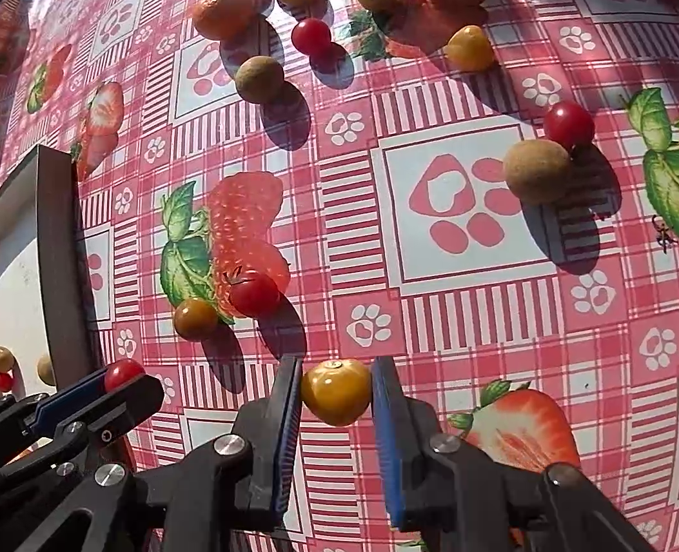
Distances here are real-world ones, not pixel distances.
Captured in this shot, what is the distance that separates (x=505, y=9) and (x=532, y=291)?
14.5 cm

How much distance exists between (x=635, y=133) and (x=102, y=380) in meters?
0.275

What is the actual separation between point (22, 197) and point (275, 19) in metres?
0.276

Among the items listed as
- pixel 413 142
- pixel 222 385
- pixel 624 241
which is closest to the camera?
pixel 624 241

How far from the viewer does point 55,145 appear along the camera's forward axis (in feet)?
0.926

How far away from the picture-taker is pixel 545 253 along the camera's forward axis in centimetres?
14.8

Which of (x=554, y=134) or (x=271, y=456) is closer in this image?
(x=271, y=456)

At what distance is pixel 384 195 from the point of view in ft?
0.570

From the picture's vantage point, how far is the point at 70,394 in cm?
14.7

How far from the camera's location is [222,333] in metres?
0.198

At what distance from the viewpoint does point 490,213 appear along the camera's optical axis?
0.157m

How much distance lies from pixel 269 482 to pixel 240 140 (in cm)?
18.1

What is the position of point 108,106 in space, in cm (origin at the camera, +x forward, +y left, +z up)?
(25.5, 18.3, 13.4)

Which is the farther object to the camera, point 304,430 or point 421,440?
point 304,430

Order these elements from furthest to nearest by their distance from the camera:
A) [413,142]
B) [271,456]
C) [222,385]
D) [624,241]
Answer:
[222,385], [413,142], [624,241], [271,456]

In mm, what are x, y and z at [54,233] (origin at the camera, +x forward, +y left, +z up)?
(231, 205, 30)

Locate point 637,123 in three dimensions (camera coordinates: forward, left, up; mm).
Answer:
(134, -137, 69)

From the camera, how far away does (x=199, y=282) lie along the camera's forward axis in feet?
0.671

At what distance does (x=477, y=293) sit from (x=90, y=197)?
26.6 cm

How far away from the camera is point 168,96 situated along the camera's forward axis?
9.08 inches

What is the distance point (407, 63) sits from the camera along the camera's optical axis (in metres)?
0.176

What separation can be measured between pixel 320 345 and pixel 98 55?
0.332 metres
